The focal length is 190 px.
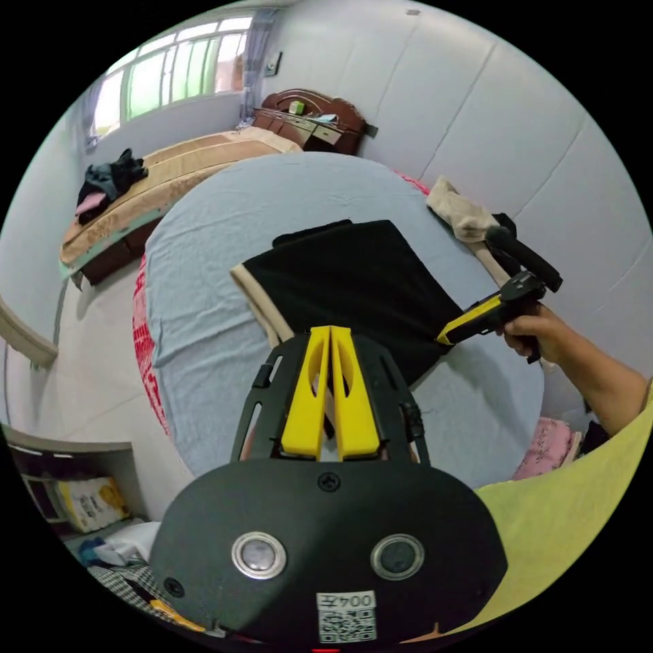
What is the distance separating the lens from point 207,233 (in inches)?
13.47

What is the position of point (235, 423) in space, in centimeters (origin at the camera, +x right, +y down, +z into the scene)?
(-12.6, 12.1, 22.3)

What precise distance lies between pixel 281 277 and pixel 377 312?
166mm

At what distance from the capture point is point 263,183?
46.5 centimetres

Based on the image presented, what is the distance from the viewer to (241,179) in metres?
0.463

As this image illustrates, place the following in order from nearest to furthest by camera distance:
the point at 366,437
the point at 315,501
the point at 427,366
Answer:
the point at 315,501
the point at 366,437
the point at 427,366

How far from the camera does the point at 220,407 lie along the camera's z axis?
0.743 feet

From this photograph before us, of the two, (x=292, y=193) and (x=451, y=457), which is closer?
(x=451, y=457)

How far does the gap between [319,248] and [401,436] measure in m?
0.311

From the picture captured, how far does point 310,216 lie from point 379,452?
1.628 ft

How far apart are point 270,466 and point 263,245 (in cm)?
39.6

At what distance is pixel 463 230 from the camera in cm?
49.9

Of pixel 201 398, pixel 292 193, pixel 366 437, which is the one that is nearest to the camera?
pixel 366 437

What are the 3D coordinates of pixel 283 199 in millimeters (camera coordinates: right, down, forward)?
(-124, -362, 439)

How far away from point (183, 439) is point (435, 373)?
1.391ft

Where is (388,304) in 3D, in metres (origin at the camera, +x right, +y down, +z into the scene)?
(0.105, -0.051, 0.329)

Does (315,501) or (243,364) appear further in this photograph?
(243,364)

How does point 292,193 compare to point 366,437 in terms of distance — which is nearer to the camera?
point 366,437

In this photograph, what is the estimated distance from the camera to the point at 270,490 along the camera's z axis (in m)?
0.043

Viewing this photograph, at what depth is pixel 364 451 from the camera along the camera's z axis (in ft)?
0.198

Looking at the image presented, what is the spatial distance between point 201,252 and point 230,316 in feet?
0.584

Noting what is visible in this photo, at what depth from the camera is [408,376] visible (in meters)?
0.291

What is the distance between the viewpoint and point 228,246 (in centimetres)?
33.7
